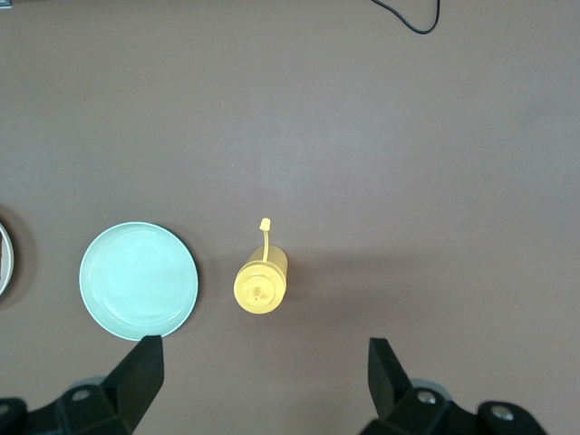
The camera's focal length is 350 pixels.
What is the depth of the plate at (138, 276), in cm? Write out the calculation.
Real span ≈ 19.4 cm
Edges: (81, 290), (195, 270)
Span in pixels = √((195 − 81)² + (290 − 270)²) = 116 px
Depth = focal length × real span / span in pixels = 350 × 19.4 / 116 = 58.5 cm
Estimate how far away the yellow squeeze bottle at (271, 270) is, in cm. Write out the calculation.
Real span ≈ 5.4 cm
Edges: (247, 260), (285, 277)
Span in pixels = √((285 − 247)² + (277 − 260)²) = 42 px
Depth = focal length × real span / span in pixels = 350 × 5.4 / 42 = 45.0 cm
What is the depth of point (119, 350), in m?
0.606
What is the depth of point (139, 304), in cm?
59.1
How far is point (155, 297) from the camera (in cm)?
59.0
